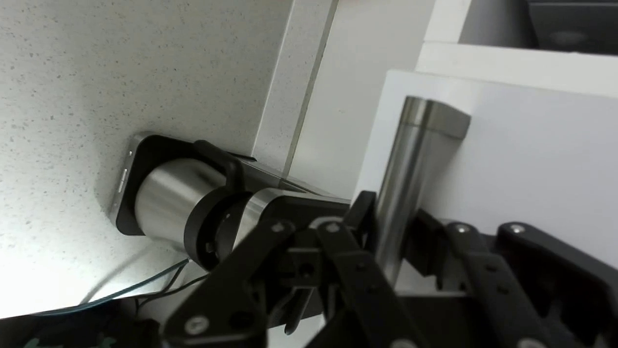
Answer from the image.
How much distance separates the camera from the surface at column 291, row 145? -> 74.5 centimetres
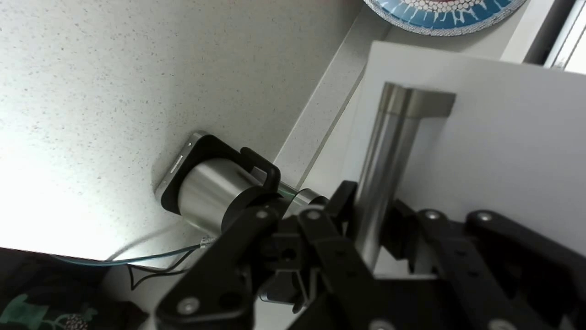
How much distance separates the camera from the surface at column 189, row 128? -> 67.1 centimetres
